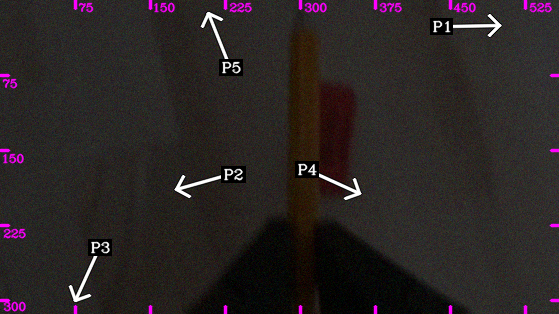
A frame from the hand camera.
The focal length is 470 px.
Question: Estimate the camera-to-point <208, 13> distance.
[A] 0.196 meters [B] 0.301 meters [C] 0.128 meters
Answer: A

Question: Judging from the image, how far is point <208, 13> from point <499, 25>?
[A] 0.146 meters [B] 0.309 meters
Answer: A

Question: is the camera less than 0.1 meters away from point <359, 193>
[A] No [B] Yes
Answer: A

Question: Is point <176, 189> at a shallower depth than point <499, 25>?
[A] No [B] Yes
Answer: B

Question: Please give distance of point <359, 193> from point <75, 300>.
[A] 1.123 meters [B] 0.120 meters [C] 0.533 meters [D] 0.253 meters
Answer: B

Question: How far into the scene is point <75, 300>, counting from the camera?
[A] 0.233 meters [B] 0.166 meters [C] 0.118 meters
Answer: B

